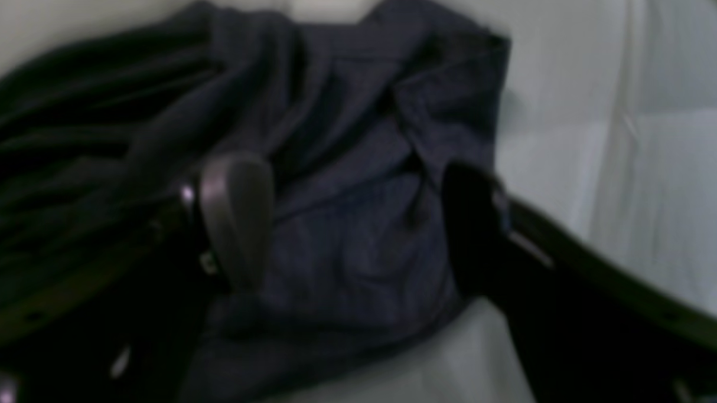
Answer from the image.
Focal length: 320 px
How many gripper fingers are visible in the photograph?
Two gripper fingers.
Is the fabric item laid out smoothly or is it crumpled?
The fabric is crumpled, with many visible folds and wrinkles.
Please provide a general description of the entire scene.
A dark, bluish-grey piece of fabric lies in a rumpled heap on a pale, light-grey surface that shows faint creases. Two dark, blurred gripper fingers extend into the view from the lower left and lower right.
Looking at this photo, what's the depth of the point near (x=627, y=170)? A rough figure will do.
9 inches.
